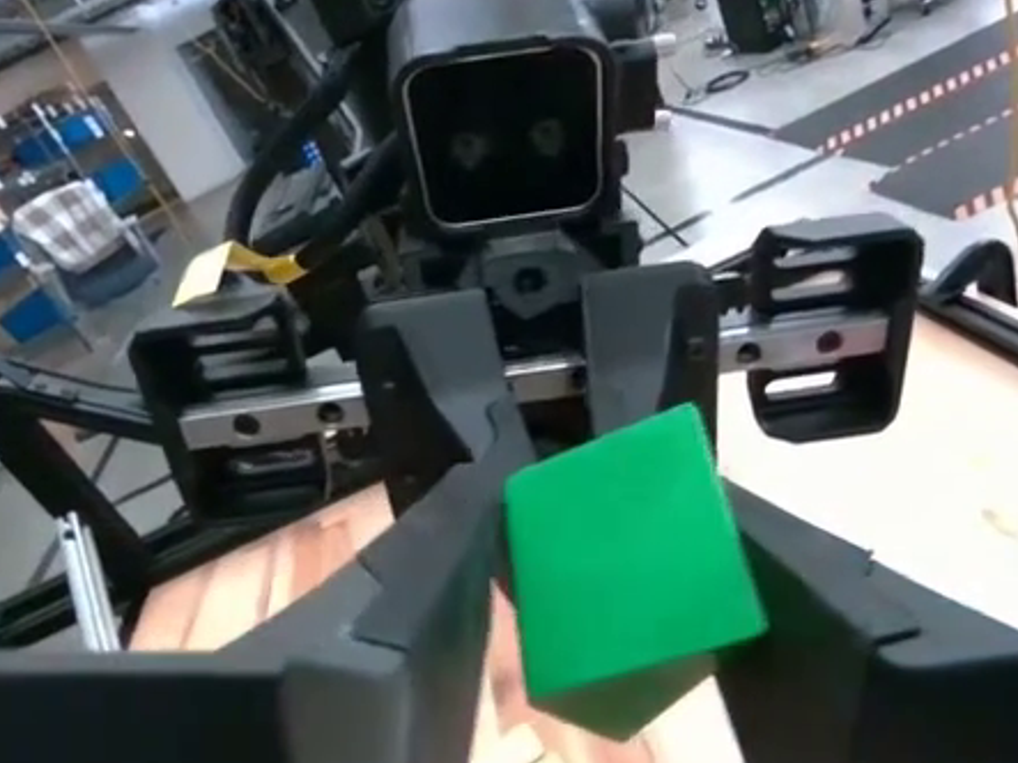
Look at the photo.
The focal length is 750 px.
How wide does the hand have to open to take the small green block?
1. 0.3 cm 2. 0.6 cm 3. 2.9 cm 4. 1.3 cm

3. 2.9 cm

